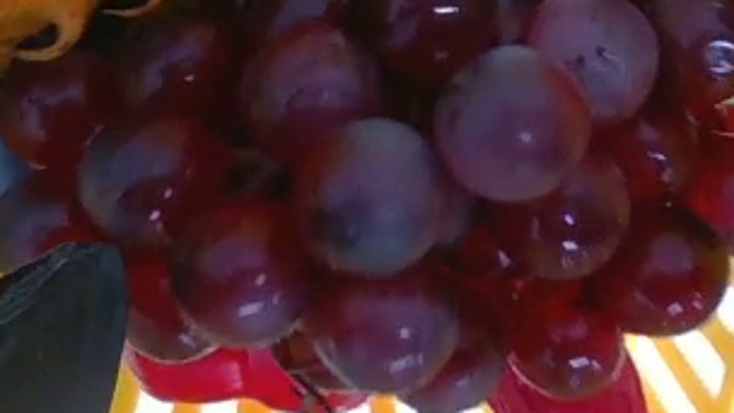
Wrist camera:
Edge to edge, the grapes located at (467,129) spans 0.8 in.
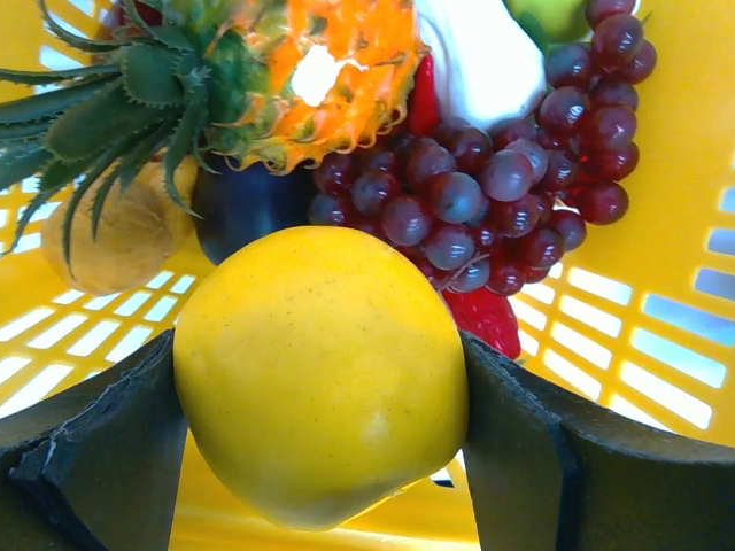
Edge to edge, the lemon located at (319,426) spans 2.7 in.
